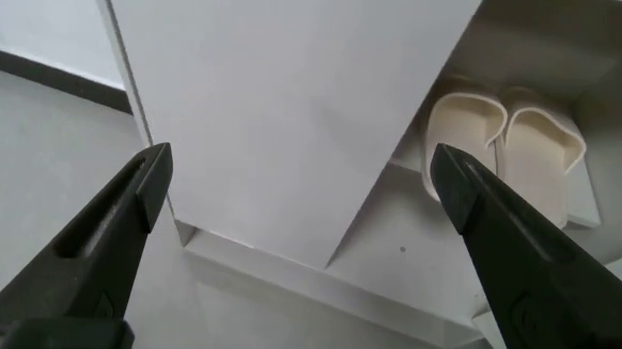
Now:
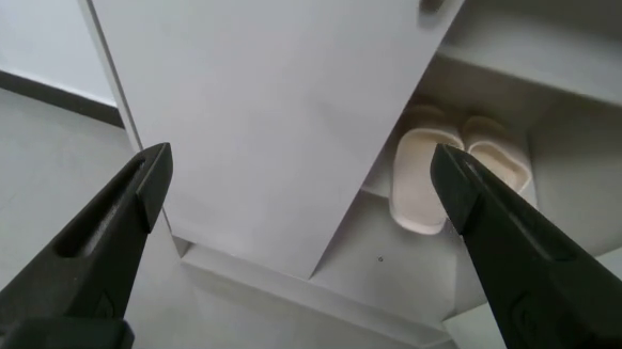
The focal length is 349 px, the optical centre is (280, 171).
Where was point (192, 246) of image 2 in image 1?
[197, 232]
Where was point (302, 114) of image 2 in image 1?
[331, 47]
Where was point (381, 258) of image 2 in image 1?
[403, 248]
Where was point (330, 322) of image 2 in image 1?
[346, 320]
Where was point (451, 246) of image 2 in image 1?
hidden
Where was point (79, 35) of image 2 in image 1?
[80, 7]
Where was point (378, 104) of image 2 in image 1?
[429, 23]
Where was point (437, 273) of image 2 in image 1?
[467, 265]
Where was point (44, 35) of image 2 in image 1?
[43, 9]
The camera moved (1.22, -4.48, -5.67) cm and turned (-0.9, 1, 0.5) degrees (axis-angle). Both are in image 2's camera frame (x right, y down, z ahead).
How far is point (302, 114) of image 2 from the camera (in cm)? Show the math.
Match in image 1: (331, 47)
Lens distortion: small
Corrected for the turn = (331, 47) rotated by (0.9, -1, -0.5) degrees = (324, 41)
Parallax in y = 41 - 114 = -73 px
Pixels from centre = 41 - 171 = -130 px
Depth = (focal length · move down - pixels from centre · move ahead) / parallax = (349 · (-4.48) - (-130) · (-5.67)) / (-73) = (-1563.52 - 737.1) / (-73) = -2300.62 / (-73) = 31.5 cm
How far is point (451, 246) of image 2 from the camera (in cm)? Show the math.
Match in image 1: hidden, so can't triangulate
Estimated depth ≈ 66.9 cm
